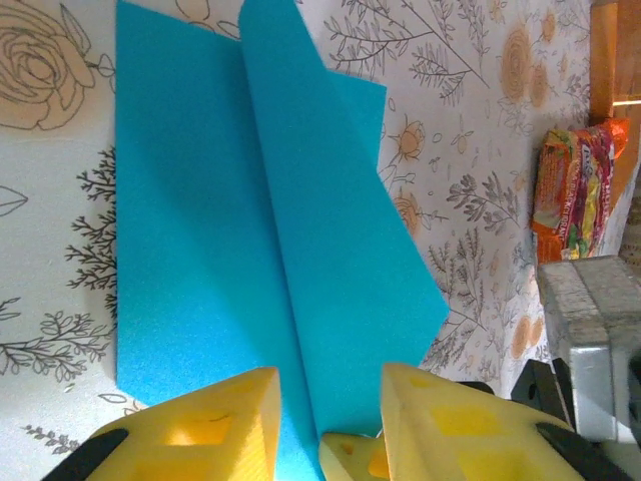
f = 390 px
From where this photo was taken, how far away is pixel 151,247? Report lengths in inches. The distance from the camera to pixel 151,247 is 4.2 inches.
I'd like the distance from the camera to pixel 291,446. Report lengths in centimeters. Pixel 291,446 appears at a camera distance of 15.3 centimeters.
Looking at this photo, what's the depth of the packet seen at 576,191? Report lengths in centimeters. In this image, the depth of the packet seen at 576,191 is roughly 28.3 centimeters.
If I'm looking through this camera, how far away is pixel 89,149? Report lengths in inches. In this image, the depth of pixel 89,149 is roughly 3.7 inches.
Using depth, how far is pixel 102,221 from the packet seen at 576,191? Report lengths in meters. The straight-line distance between pixel 102,221 and the packet seen at 576,191 is 0.305 meters.
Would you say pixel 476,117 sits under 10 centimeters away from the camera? nope
